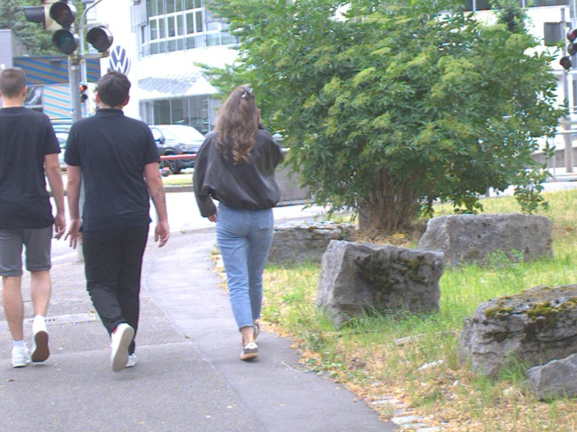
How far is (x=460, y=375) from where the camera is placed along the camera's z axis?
10.5m

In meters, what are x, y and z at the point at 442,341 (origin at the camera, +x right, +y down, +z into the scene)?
(0.88, 0.72, 11.32)

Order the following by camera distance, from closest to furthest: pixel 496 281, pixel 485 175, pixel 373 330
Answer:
pixel 373 330, pixel 496 281, pixel 485 175

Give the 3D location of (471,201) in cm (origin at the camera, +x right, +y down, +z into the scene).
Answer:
(187, -15, 2019)

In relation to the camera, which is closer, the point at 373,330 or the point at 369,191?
the point at 373,330

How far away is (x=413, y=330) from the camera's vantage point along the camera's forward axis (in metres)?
12.1

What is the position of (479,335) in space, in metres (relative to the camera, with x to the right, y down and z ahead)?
(1.10, 0.68, 11.42)

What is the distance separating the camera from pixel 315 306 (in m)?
14.0

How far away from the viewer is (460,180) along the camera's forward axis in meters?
19.3

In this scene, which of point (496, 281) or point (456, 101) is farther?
point (456, 101)

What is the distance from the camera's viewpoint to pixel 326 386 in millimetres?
10878

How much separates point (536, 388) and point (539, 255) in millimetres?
6472

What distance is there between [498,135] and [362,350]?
7.86m

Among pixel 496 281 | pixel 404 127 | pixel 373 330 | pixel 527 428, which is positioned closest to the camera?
pixel 527 428

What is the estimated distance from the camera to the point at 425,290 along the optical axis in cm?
1235

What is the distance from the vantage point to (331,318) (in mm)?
12661

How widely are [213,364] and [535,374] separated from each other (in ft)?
8.19

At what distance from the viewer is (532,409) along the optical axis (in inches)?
378

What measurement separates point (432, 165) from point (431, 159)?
0.42 ft

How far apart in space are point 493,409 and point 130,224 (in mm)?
2619

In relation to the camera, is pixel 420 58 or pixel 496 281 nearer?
pixel 496 281

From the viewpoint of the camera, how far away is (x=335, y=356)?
11631 millimetres

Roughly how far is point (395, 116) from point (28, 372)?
26.7ft
